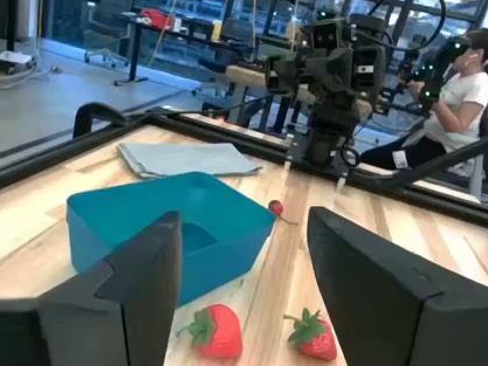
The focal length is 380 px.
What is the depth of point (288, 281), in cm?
41.5
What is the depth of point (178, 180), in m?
0.449
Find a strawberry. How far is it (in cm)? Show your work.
Location: (213, 329)
Edge pixels: (193, 343), (239, 324)
Span in the image = sqrt((239 - 193)^2 + (343 - 324)^2) = 50 px
Real span ≈ 3.8 cm
Distance from the camera = focal length * real span / span in the image = 380 * 3.8 / 50 = 28.9 cm
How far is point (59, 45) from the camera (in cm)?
516.4
